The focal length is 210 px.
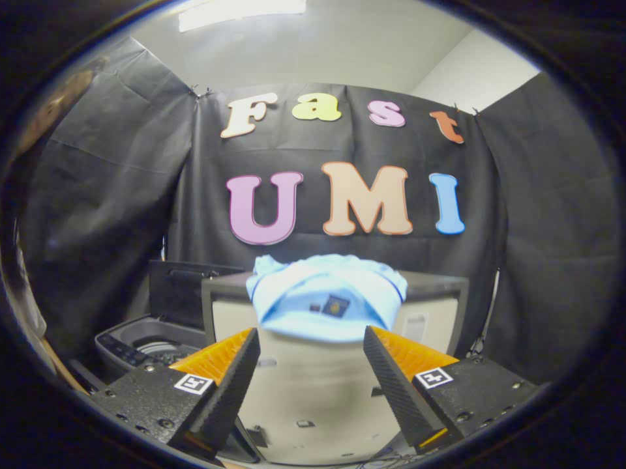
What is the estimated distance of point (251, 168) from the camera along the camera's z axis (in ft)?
2.499

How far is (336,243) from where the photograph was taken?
74.1 cm

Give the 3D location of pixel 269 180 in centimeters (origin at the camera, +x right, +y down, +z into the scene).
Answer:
(-16.1, -23.3, 76.1)

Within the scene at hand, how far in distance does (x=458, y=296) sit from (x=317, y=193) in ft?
2.006

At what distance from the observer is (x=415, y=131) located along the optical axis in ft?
2.558

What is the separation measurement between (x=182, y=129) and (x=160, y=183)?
0.318 m

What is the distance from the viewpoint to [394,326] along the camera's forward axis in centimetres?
21.7

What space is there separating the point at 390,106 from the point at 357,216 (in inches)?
26.73

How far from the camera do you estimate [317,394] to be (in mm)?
205

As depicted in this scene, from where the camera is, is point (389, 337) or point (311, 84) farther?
point (311, 84)

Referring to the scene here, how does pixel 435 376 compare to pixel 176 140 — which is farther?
pixel 176 140

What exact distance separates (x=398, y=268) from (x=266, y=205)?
1.802 ft

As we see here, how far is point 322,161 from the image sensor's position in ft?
2.479

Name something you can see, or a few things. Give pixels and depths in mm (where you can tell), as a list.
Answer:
- washing machine (151, 345): 324 mm
- folded light-blue garment (327, 296)
- beige cabinet (315, 384): 208 mm

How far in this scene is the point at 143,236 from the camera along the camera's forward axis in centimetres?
57.9

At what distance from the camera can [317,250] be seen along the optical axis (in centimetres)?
74.0

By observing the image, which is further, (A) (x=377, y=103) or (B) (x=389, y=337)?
(A) (x=377, y=103)

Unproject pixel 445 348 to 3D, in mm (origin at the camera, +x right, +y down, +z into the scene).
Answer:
(183, 177, 210)
